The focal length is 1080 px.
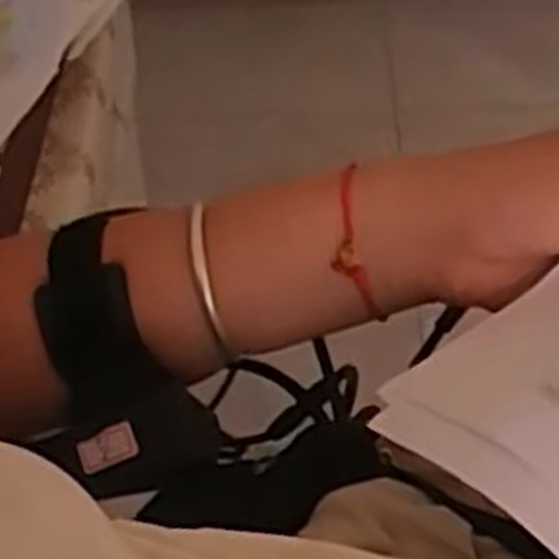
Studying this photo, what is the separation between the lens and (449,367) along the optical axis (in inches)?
13.66

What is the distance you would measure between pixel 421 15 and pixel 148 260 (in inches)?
46.54

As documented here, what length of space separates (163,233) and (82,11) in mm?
325

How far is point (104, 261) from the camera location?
1.309 feet

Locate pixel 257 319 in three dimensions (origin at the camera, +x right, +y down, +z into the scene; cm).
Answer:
(-0.9, 1.5, 40.1)

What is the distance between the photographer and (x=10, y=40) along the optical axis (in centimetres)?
67.8

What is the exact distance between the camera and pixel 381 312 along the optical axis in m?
0.400

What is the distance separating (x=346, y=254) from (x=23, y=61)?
0.360 m

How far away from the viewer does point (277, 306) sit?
397 mm

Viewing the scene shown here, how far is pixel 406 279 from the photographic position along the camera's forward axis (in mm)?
383

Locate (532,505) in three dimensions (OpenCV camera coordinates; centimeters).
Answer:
(6.7, 6.0, 29.6)

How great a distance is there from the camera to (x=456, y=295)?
1.252ft

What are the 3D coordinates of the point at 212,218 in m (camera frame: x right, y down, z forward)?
(-0.025, -0.022, 0.396)

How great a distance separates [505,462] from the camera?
1.001 ft

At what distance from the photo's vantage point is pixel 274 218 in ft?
1.249

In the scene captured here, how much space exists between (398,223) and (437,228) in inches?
0.49
